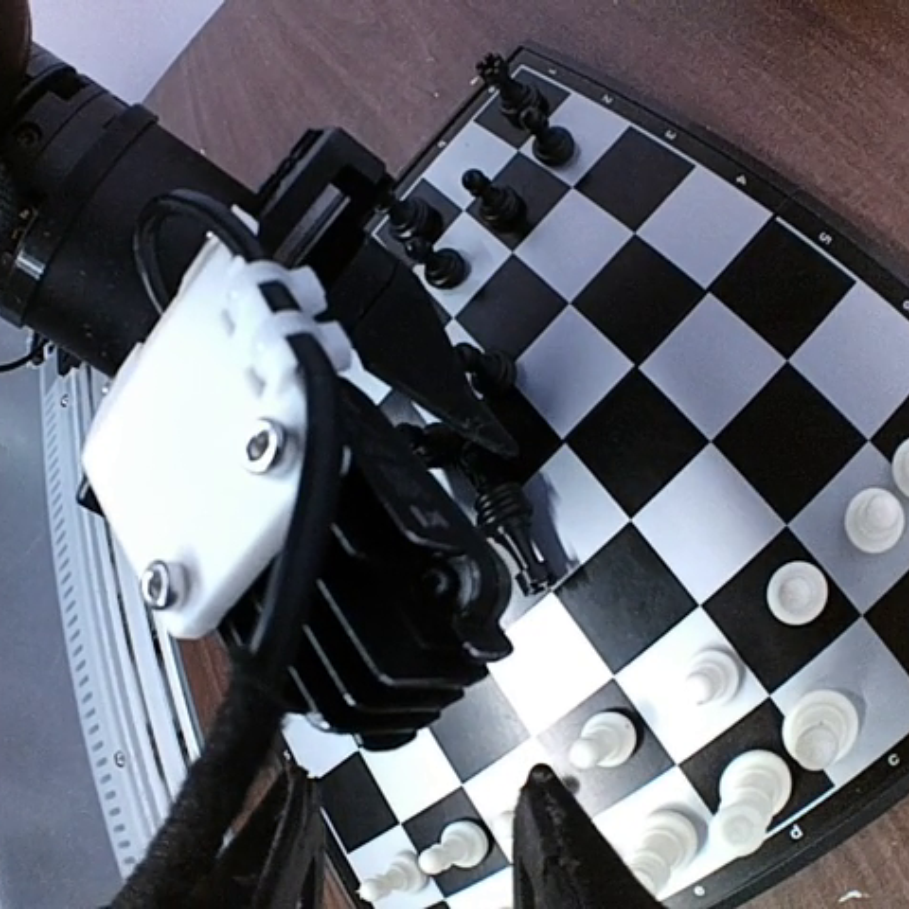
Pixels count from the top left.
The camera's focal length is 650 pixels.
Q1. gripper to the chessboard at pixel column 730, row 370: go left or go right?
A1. Right.

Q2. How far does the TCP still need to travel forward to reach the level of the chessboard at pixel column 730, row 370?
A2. 9.6 cm.

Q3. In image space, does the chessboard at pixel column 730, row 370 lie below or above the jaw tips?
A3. Above.

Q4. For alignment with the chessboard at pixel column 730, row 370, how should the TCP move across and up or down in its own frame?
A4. Right by 8.8 cm; up by 4.2 cm.

